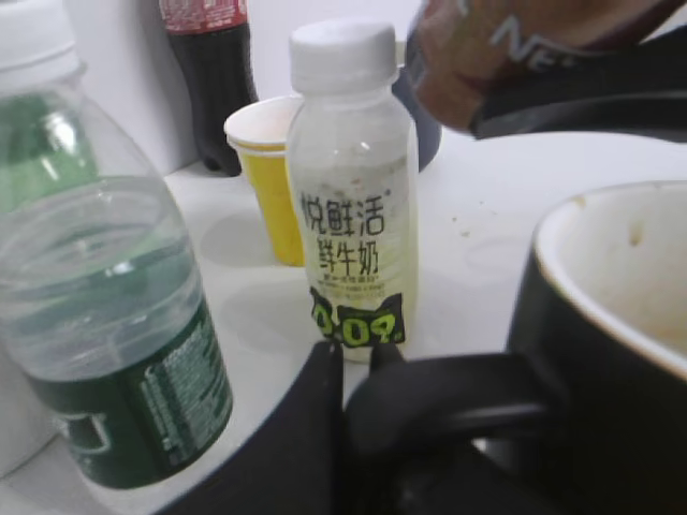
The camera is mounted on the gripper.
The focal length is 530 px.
Q1. How far away does the white milk-drink bottle near (354, 193) sit from the point where this was shot?
A1. Around 198 millimetres.

Q2. What's the range from the camera to the yellow paper cup near (274, 171)?
A2. Estimated at 282 millimetres.

Q3. Roughly how far is the white milk-drink bottle near (354, 193) from the yellow paper cup near (274, 171) in the actual scene?
A3. 96 millimetres or so.

Q4. What's the difference between how far the surface at (298, 63) is and how far the surface at (437, 393) is from the camera?
A4. The surface at (298, 63) is 120 millimetres farther back.

Q5. From where the camera stands, is the surface at (481, 214) or the surface at (318, 177) closer?
A5. The surface at (318, 177) is nearer.

Q6. Guess how far the surface at (267, 423) is from the lens.
A6. That's 83 millimetres.

Q7. If I drew a straight line from the surface at (406, 229) to the surface at (267, 423), how long would it be?
A7. That's roughly 143 millimetres.

Q8. Which one is more in the foreground, the surface at (406, 229) or the surface at (217, 131)?
A8. The surface at (406, 229), by the look of it.

